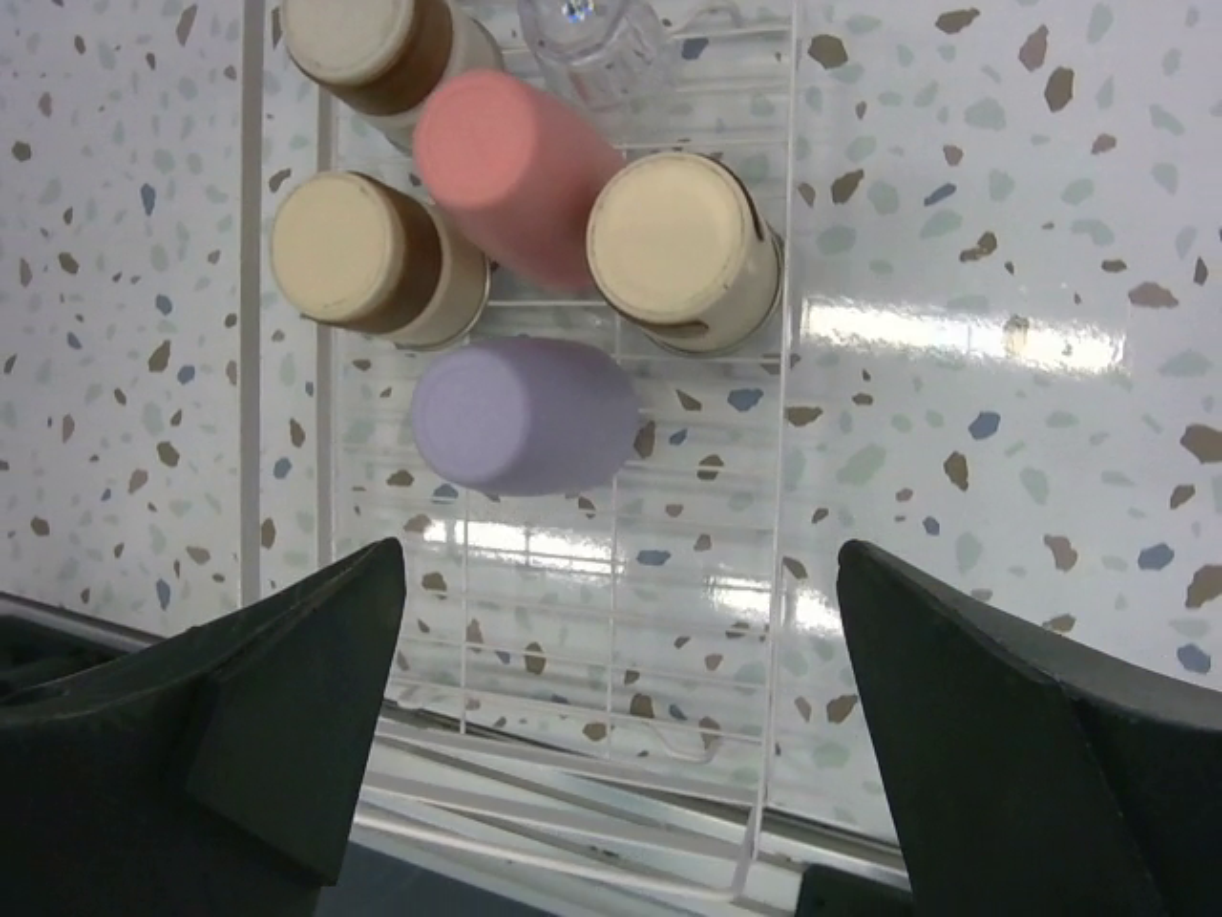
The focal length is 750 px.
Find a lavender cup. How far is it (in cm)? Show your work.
Position in the image: (520, 415)
Edges: (526, 337), (526, 495)
Span in pixels = 495 - 337 = 158 px
Real span ~ 6.4 cm
Depth = focal length * real span / span in pixels = 750 * 6.4 / 158 = 30.4 cm
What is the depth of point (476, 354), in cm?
28.4
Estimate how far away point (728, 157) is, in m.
0.403
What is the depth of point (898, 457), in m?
0.388
